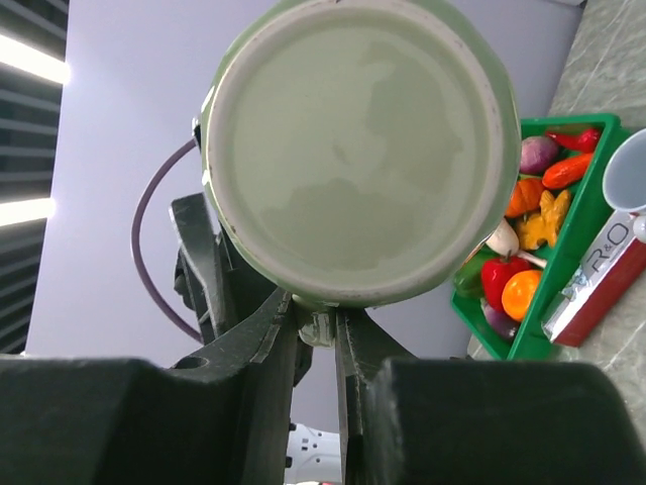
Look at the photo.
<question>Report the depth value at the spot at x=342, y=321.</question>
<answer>Depth: 10.1 centimetres.</answer>
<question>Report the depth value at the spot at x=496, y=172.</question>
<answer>Depth: 9.7 centimetres.</answer>
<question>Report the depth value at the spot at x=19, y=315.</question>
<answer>Depth: 259.4 centimetres.</answer>
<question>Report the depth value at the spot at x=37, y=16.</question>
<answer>Depth: 215.3 centimetres.</answer>
